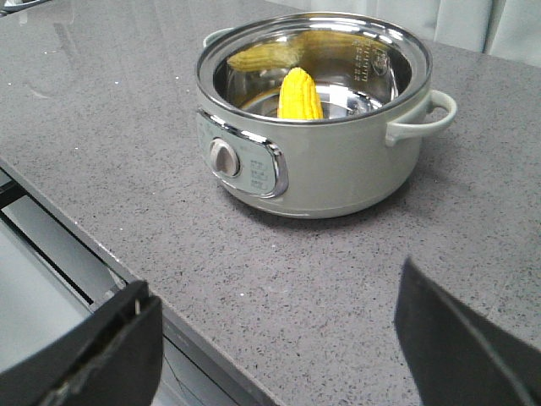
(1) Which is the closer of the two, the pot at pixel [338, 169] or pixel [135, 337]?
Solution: Pixel [135, 337] is nearer.
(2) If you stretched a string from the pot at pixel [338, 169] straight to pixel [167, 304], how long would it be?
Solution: It's about 19.9 cm.
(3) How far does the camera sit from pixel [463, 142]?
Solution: It's 52.8 cm away.
